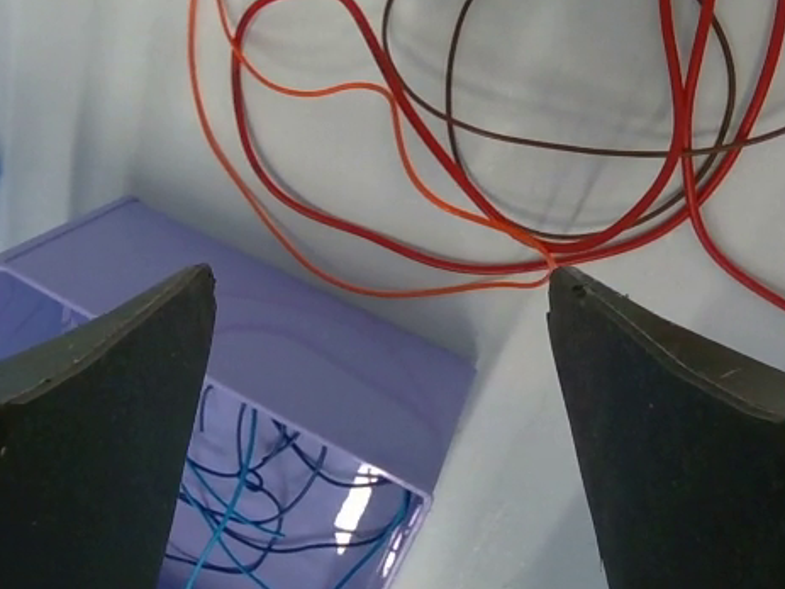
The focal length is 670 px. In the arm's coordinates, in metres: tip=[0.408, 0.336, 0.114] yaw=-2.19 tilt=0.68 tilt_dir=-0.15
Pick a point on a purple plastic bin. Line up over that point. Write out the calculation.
Purple plastic bin: pixel (370, 394)
Where the gripper would land: (469, 182)
Error right in the picture ≈ -0.023 m
Error up in the picture ≈ -0.067 m
Picture right, in the arm's axes = (cos(yaw), sin(yaw)) = (cos(-2.19), sin(-2.19)) = (-0.580, -0.814)
Picture up, in the arm's axes = (-sin(yaw), cos(yaw)) = (0.814, -0.580)
Move = error right × picture right + error up × picture up = -0.023 × (-0.580, -0.814) + (-0.067) × (0.814, -0.580) = (-0.041, 0.058) m
New position = tip + move = (0.408, 0.336) + (-0.041, 0.058) = (0.367, 0.394) m
Distance to move = √((-0.041)² + 0.058²) = 0.071 m
Already lined up (within 0.02 m)? 0.071 ≥ 0.02, so no
